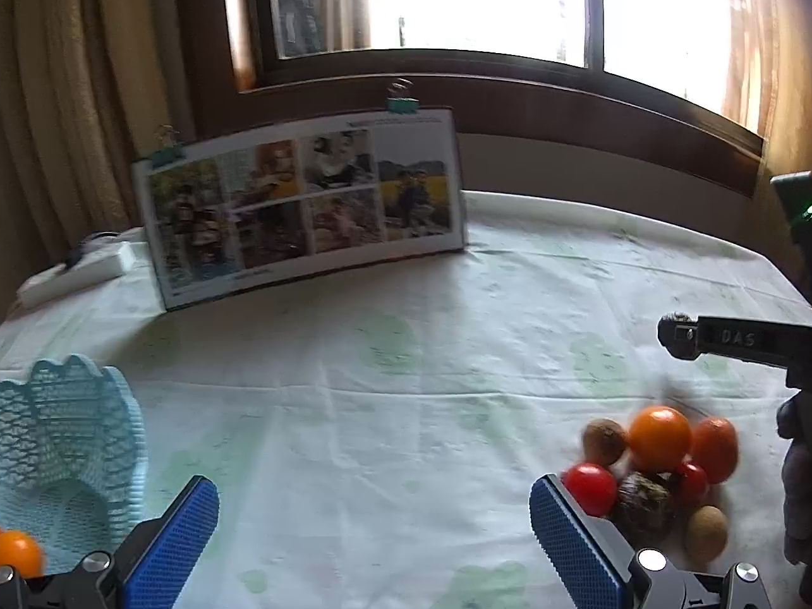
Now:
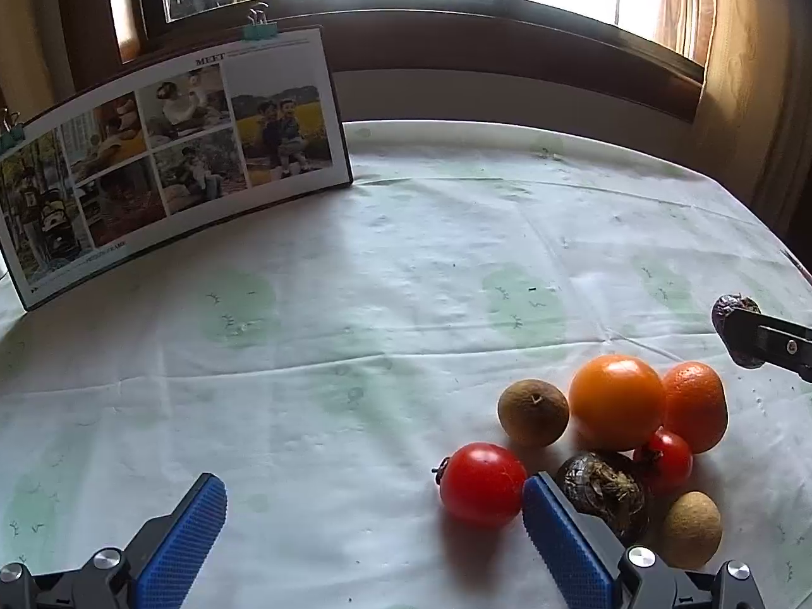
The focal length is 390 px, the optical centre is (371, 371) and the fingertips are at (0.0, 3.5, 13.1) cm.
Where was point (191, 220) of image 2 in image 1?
[332, 261]
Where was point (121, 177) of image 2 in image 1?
[275, 213]
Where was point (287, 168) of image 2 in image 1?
[416, 229]
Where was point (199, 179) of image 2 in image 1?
[343, 227]
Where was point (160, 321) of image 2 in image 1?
[319, 344]
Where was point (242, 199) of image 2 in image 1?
[376, 250]
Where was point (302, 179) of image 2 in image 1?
[427, 241]
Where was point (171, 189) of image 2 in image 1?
[319, 232]
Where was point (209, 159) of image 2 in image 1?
[354, 212]
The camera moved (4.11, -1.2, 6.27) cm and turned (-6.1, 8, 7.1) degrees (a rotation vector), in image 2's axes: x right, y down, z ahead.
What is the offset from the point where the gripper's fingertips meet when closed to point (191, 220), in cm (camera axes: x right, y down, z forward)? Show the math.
Match in image 1: (332, 261)
Lens distortion: too large to triangulate
Estimated depth ≈ 25.2 cm
Right of the camera ≈ -13.4 cm
Down from the camera ≈ -11.3 cm
Offset = (right, down, depth) - fingertips = (-13.4, -11.3, 25.2) - (0.0, 3.5, 13.1) = (-13.4, -14.8, 12.1) cm
Is that point where the fingertips would close? no
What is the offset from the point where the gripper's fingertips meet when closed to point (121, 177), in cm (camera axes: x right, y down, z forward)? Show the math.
Match in image 1: (275, 213)
Lens distortion: too large to triangulate
Estimated depth ≈ 21.3 cm
Right of the camera ≈ -18.1 cm
Down from the camera ≈ -14.1 cm
Offset = (right, down, depth) - fingertips = (-18.1, -14.1, 21.3) - (0.0, 3.5, 13.1) = (-18.1, -17.6, 8.2) cm
Is that point where the fingertips would close? no
